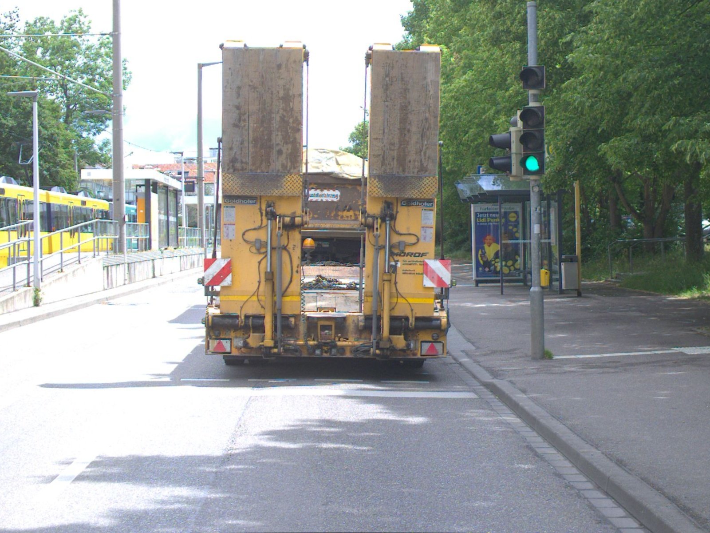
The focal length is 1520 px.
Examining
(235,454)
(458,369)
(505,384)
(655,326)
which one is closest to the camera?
(235,454)

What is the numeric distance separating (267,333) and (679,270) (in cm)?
2309

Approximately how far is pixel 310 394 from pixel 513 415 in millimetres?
2157

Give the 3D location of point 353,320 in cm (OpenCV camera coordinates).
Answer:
(-1, 54, 1548)

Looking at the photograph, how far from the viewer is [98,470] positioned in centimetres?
977

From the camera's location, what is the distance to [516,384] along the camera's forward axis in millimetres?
14837

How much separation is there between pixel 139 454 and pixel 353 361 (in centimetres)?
518

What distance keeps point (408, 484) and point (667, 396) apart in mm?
4740

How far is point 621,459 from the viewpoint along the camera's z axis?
9896 millimetres

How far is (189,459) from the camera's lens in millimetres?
10376

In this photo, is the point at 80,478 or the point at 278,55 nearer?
the point at 80,478

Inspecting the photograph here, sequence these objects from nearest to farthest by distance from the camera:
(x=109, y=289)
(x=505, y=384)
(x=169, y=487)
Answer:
(x=169, y=487), (x=505, y=384), (x=109, y=289)

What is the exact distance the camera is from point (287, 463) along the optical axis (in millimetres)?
10091

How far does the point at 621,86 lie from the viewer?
20401 millimetres

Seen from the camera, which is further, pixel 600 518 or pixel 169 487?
pixel 169 487

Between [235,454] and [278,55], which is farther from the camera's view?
[278,55]

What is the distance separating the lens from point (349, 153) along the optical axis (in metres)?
26.7

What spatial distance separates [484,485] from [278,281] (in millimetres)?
6074

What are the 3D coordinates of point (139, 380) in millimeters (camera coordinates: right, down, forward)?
(-2244, 1180, 15802)

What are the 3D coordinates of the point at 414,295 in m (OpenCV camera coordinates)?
(0.60, 0.29, 15.40)

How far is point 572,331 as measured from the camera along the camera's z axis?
21906 millimetres

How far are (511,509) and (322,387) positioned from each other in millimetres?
6679

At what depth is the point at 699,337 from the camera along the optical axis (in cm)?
2024
